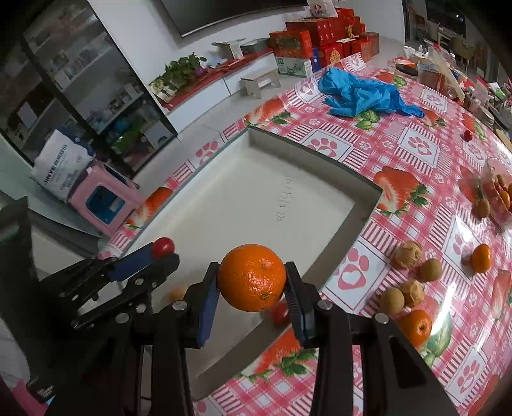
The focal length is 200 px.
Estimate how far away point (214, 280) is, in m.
0.10
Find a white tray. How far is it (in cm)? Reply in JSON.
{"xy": [267, 189], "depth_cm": 24.6}
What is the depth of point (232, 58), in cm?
129.5
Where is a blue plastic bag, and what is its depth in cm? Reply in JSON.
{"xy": [352, 94], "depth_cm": 27.3}
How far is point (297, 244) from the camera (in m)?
0.20
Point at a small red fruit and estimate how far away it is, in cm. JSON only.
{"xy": [164, 246], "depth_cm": 16.0}
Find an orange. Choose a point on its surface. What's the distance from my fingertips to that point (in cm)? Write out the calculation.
Where the fingertips would meet: at (252, 273), depth ≈ 12.9 cm
Orange: at (251, 277), depth ≈ 9.5 cm
Forward = object depth − fingertip depth = 9.5 − 12.9 = -3.4 cm
Right of the fingertips ≈ -0.1 cm
Down from the fingertips ≈ -0.7 cm
Distance = √(forward² + right² + down²) = √((-3.4)² + (-0.1)² + (-0.7)²) = 3.5 cm
